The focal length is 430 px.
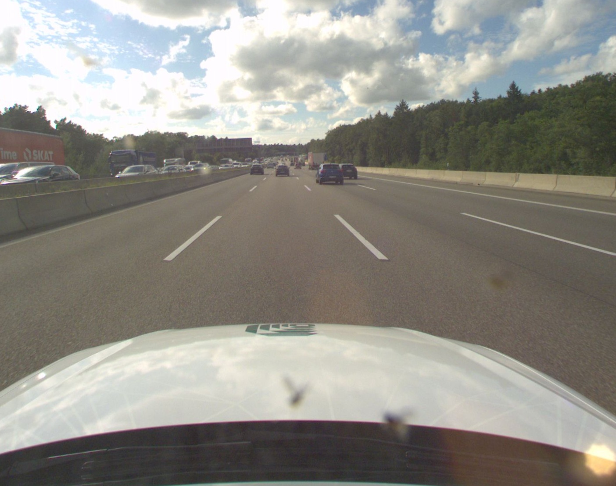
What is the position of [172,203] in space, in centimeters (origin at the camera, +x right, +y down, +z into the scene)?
(-549, -155, 1671)

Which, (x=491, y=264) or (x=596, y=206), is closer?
(x=491, y=264)

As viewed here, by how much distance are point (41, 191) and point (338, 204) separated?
10.0m

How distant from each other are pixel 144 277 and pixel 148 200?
44.8ft

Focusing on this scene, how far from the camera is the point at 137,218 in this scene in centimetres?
1218

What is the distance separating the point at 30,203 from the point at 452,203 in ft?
44.4

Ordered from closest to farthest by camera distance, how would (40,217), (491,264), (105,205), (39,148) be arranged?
1. (491,264)
2. (40,217)
3. (105,205)
4. (39,148)

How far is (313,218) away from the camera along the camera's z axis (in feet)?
39.1

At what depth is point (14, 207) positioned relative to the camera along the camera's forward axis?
31.5 feet

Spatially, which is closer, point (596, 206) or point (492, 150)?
point (596, 206)

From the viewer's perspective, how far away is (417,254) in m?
7.39

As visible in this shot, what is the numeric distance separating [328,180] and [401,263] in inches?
919

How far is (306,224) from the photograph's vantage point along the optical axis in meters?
11.0

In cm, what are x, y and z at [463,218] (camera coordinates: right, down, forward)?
(412, -73, 1189)

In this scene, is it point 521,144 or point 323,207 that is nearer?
point 323,207

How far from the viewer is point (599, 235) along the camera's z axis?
30.1ft

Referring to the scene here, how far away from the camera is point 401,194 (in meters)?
20.7

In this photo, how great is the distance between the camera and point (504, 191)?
21756mm

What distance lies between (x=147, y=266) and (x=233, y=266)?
1314 mm

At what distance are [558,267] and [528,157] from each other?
231 feet

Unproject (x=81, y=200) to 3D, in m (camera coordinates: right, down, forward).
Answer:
(-7.22, -1.32, 12.97)

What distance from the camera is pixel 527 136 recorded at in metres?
76.7

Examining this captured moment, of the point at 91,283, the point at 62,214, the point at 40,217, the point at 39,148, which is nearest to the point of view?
the point at 91,283
